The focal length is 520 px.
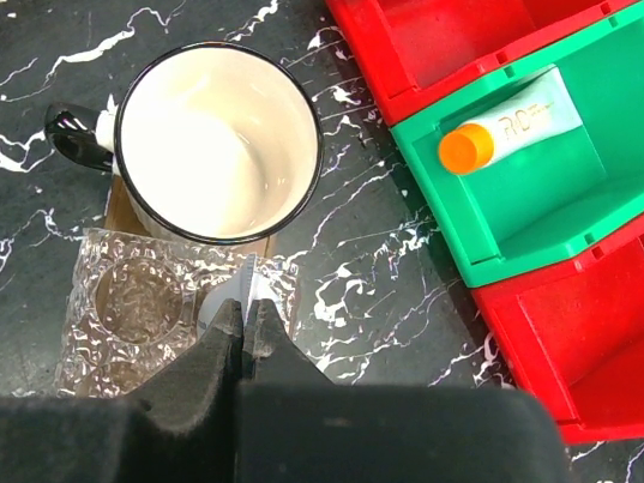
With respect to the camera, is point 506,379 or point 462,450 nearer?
point 462,450

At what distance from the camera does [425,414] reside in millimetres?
33

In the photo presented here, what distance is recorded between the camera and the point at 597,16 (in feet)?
1.133

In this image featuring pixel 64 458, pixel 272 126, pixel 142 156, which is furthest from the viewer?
pixel 272 126

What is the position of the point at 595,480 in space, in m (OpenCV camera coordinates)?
(0.205, 0.180, 0.405)

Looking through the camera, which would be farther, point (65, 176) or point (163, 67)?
point (65, 176)

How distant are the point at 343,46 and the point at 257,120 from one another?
0.573 ft

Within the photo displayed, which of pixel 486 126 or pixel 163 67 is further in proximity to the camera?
pixel 486 126

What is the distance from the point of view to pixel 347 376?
35.2 cm

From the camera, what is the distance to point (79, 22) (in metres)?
0.319

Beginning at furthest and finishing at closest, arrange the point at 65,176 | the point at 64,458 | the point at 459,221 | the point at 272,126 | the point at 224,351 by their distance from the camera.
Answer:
1. the point at 459,221
2. the point at 65,176
3. the point at 272,126
4. the point at 224,351
5. the point at 64,458

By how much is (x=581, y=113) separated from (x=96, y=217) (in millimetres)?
370

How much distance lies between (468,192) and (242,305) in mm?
241

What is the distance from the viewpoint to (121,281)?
21.4 cm

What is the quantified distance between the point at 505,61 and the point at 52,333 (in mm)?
316

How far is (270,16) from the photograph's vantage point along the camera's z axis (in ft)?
1.180

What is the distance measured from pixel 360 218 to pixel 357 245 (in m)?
0.019

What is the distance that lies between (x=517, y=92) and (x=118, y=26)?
277mm

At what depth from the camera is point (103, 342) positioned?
0.209 meters

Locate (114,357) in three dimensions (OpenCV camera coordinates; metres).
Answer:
(-0.087, 0.049, 0.210)

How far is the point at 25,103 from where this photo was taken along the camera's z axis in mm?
304

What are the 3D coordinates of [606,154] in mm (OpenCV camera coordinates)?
(219, -68, 423)

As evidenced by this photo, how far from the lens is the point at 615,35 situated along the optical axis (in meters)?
0.374
